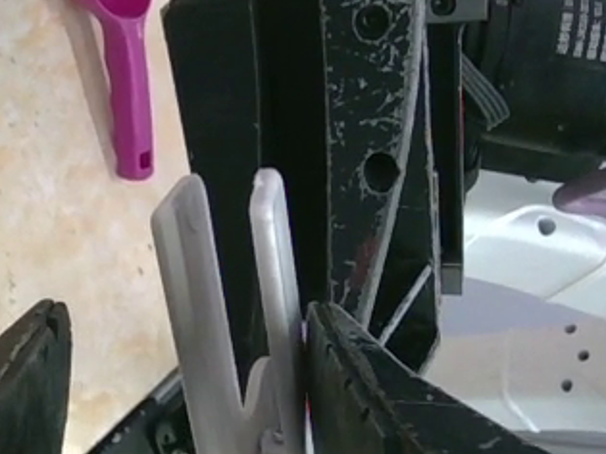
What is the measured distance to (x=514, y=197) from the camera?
345mm

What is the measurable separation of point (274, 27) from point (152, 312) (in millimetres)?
449

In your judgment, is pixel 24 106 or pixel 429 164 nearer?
pixel 429 164

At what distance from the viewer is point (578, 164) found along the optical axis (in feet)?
0.981

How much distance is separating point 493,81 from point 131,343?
0.392m

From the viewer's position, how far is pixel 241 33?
7.54 inches

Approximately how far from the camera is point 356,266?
0.188 metres

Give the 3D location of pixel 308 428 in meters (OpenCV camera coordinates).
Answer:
(0.000, 0.034, 0.142)

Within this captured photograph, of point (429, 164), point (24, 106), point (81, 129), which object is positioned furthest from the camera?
point (81, 129)

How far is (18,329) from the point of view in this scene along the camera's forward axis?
0.408 feet

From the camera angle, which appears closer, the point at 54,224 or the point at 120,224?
the point at 54,224

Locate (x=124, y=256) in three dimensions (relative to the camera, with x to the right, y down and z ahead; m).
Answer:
(-0.131, 0.022, 0.593)

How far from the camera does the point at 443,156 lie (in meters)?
0.226

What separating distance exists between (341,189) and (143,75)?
1.324ft

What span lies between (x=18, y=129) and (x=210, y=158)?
349mm

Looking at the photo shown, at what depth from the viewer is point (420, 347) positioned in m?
0.223

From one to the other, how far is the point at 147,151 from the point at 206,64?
0.397m

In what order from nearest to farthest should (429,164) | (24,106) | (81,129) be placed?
(429,164), (24,106), (81,129)

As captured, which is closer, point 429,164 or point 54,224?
point 429,164

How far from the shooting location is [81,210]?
0.555 meters

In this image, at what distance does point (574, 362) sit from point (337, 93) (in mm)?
343

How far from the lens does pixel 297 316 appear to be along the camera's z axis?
0.488 feet

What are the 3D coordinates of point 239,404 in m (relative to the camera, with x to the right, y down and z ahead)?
(-0.011, 0.029, 0.134)
